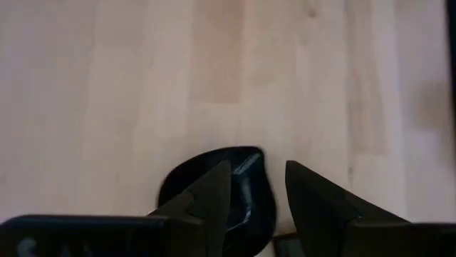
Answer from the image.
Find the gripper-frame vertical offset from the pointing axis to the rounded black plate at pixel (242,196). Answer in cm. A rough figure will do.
Down by 5 cm.

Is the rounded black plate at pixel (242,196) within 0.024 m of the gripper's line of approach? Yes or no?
No.

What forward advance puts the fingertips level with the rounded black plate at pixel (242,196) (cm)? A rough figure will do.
5 cm.

